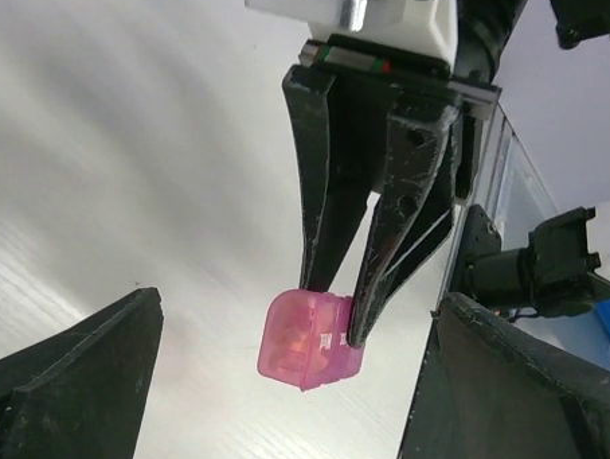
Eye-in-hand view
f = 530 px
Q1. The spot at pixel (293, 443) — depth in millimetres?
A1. 352

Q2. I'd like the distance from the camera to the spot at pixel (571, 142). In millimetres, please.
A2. 761

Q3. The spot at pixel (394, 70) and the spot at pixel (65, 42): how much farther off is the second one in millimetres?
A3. 88

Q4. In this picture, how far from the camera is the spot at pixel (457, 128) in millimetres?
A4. 200

